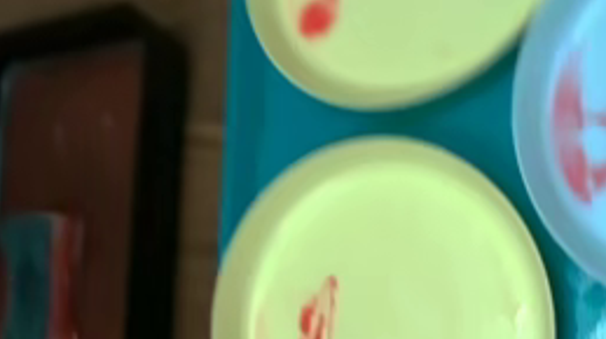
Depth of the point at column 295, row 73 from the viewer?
Roughly 422 millimetres.
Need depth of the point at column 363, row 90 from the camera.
Roughly 405 millimetres.
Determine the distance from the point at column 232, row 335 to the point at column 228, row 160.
Roughly 99 millimetres.
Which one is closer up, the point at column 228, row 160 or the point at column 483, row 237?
The point at column 483, row 237.
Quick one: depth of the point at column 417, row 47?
Roughly 395 millimetres.
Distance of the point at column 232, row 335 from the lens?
Roughly 417 millimetres.
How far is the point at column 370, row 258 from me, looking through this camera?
Roughly 388 millimetres.
